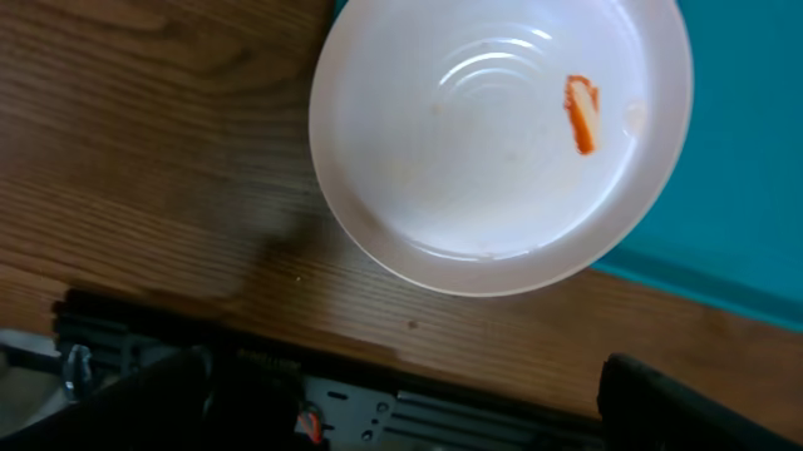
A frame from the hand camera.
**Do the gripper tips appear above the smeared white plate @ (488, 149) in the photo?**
no

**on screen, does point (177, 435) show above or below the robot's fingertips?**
below

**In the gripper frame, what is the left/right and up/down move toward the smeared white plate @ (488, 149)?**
0.046 m right, 0.014 m up

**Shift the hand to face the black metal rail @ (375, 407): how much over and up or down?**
0.021 m left, 0.193 m down

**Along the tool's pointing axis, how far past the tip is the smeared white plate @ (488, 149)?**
0.143 m

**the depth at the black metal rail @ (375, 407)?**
0.315 m

